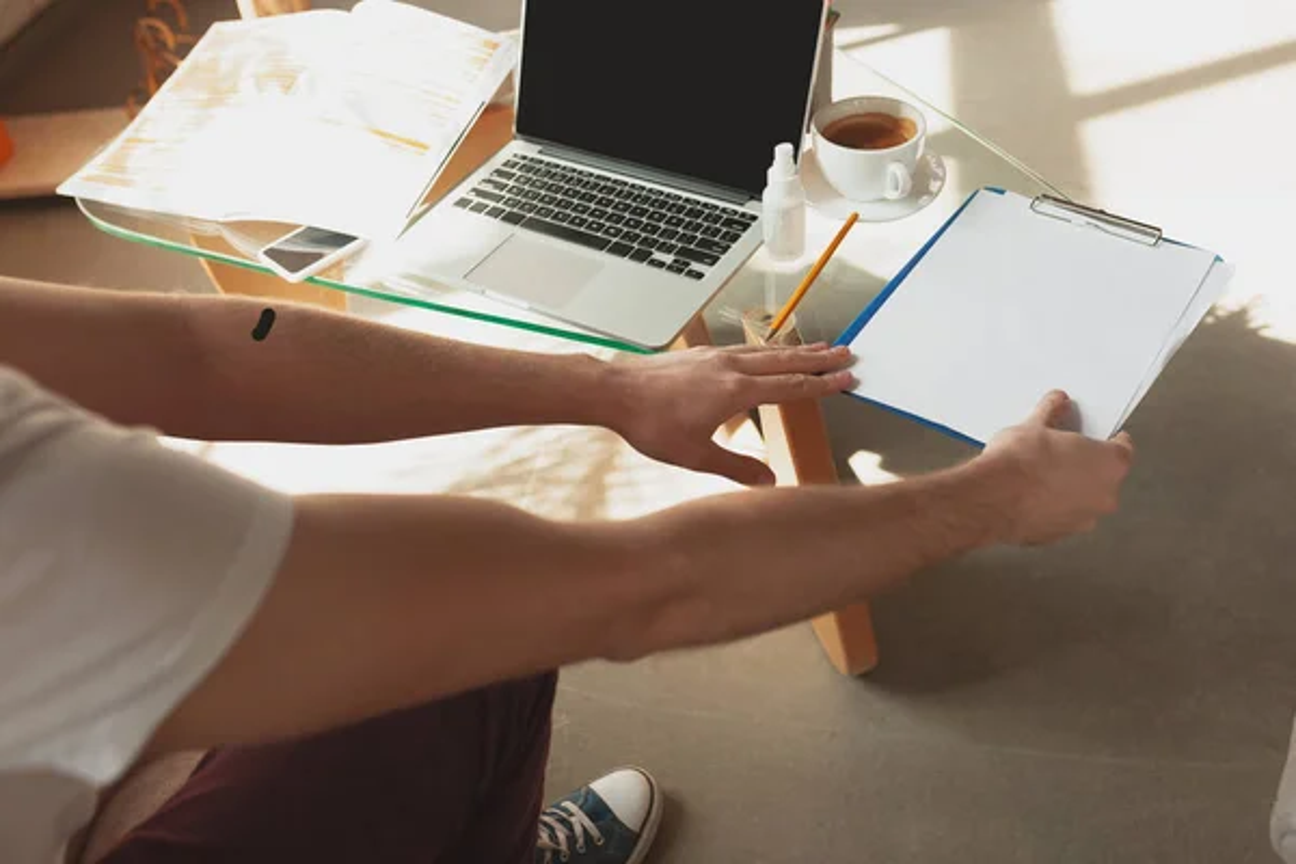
How far into the scene is the clipboard metal clip, counting from the camera?
[A] 147 centimetres
[B] 339 centimetres
[C] 223 centimetres
Answer: A
Quick one: depth of the white saucer?
[A] 73 centimetres
[B] 156 centimetres
[C] 107 centimetres
Answer: B
Please, the length of the white saucer?
[A] 12 centimetres
[B] 57 centimetres
[C] 26 centimetres
[D] 5 centimetres
Answer: A
Let me know the depth of the yellow pencil.
[A] 72 centimetres
[B] 149 centimetres
Answer: B
